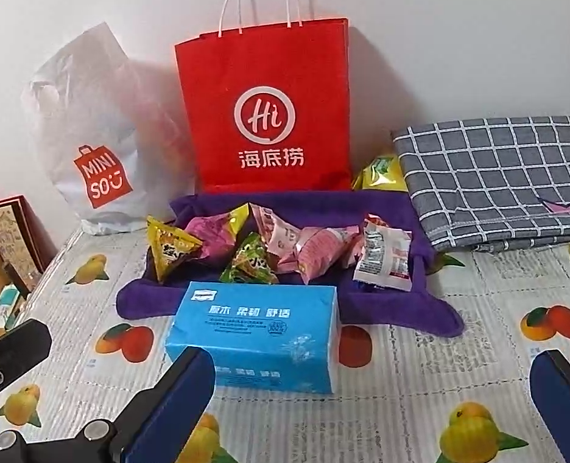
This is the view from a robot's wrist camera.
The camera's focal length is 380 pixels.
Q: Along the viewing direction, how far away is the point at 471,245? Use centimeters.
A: 43.9
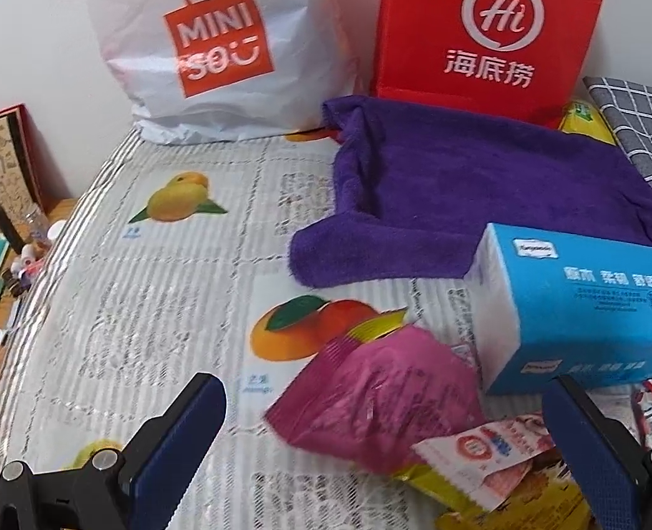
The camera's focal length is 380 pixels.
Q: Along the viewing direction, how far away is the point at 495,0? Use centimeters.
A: 27.7
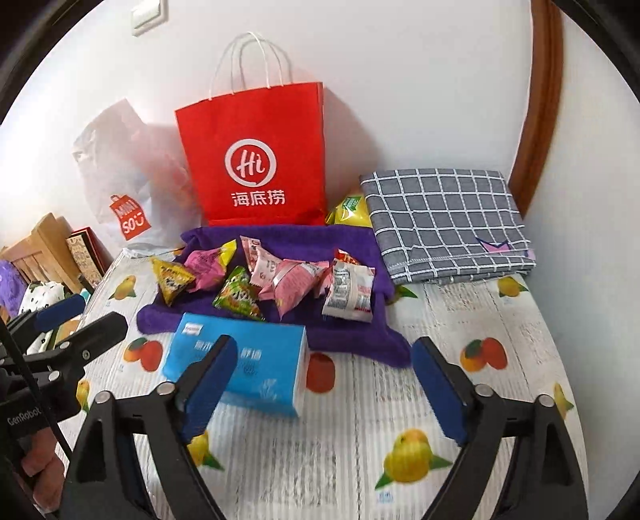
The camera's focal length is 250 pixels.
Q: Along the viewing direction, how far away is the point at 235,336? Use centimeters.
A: 24.6
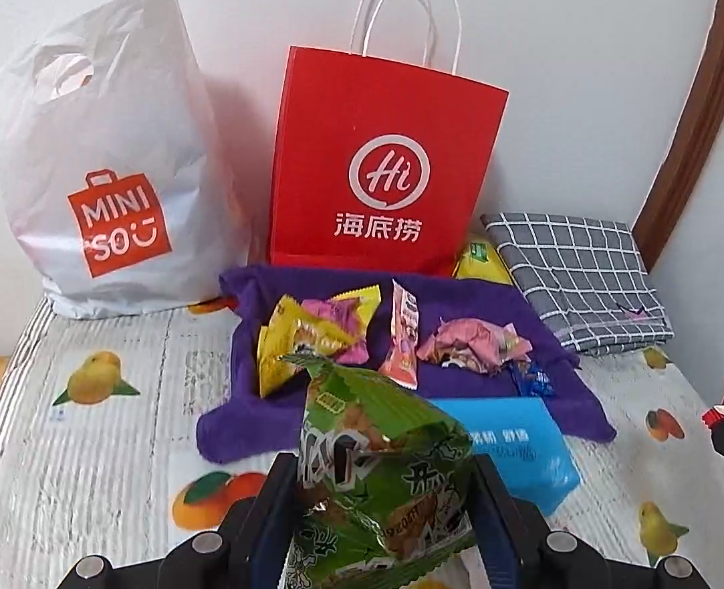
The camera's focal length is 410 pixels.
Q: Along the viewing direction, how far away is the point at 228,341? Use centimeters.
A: 38.8
